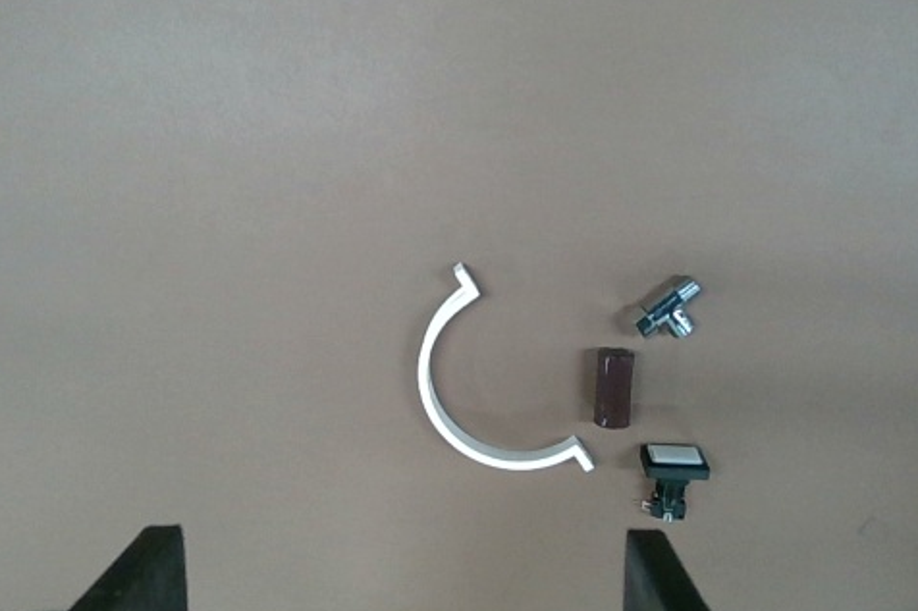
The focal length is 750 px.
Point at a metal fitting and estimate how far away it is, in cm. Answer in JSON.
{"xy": [666, 311], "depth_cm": 59.2}
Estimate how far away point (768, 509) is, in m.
0.636
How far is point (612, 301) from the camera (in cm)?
61.1
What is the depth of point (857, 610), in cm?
64.9
